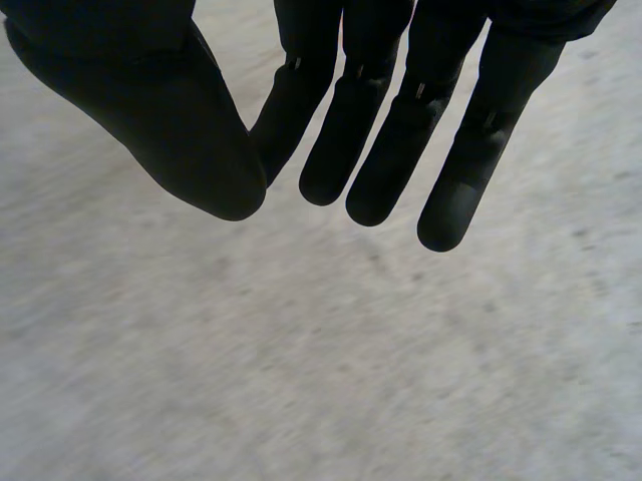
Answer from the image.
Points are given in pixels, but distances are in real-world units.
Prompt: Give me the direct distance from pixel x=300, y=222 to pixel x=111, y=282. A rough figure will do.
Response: 24 cm

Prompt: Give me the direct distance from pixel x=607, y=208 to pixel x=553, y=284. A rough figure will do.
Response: 16 cm

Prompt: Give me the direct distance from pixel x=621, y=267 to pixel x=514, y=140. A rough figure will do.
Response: 24 cm

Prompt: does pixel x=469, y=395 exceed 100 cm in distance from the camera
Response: no

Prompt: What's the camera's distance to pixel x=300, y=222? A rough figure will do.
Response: 52 cm

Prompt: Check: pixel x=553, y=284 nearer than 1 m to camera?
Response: yes

